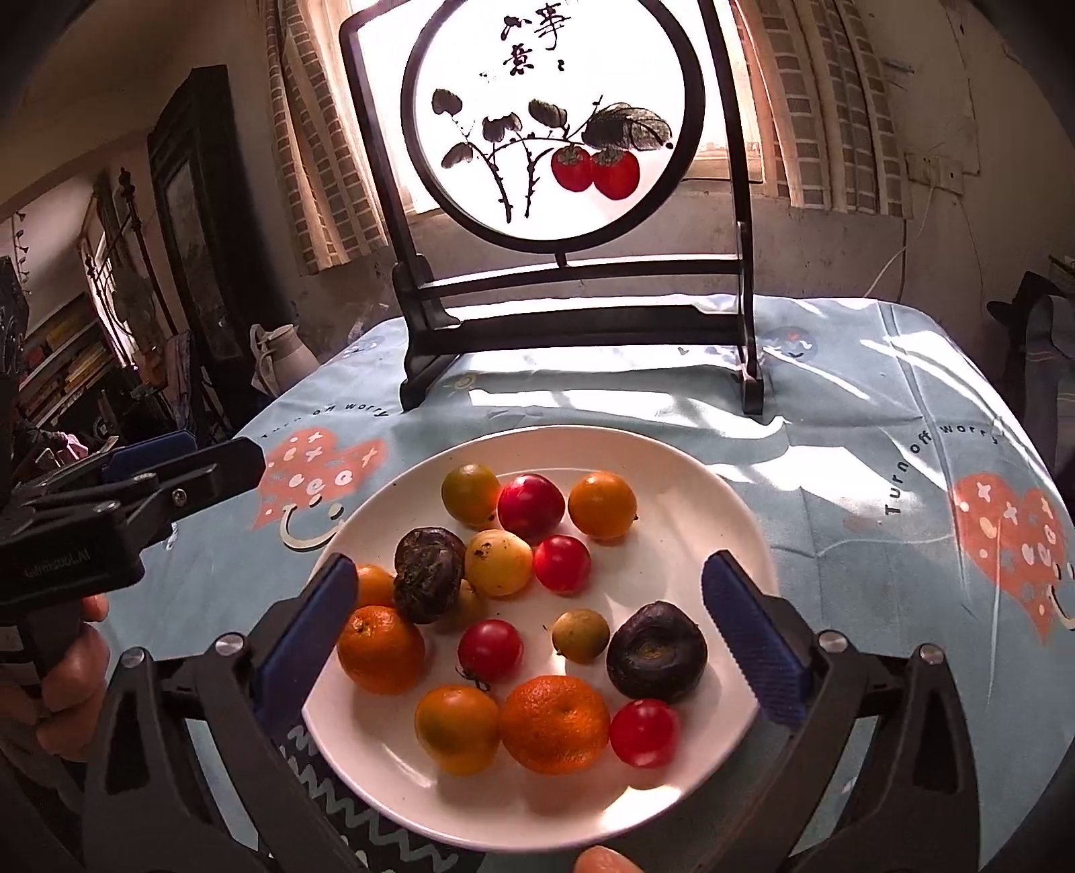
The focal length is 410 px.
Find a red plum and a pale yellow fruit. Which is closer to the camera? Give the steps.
Red plum: at (531, 507), depth ≈ 23.0 cm
Pale yellow fruit: at (498, 562), depth ≈ 20.2 cm
Compare the depths: 20.2 < 23.0
Closer: pale yellow fruit
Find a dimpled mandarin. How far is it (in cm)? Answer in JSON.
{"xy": [555, 731], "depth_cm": 12.4}
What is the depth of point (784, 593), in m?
0.18
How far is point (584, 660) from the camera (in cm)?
17.2
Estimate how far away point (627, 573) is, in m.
0.21
